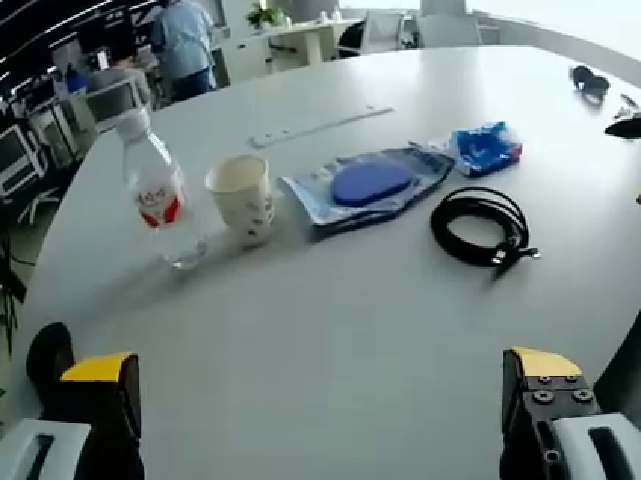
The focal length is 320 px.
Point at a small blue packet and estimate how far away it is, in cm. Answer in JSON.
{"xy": [331, 219], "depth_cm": 34.4}
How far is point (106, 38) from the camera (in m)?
2.33
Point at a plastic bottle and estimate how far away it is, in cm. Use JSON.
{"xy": [153, 174], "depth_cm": 26.9}
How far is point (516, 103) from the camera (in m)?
0.61
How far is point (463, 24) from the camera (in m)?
1.37
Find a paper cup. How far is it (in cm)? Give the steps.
Position in the image: (244, 171)
Opposite edges: (234, 157), (246, 246)
Span in the image = √((246 − 234)² + (246 − 157)²) = 90 px
Actual span ≈ 10.1 cm
Distance = focal length × actual span / span in the image = 320 × 10.1 / 90 = 35.9 cm
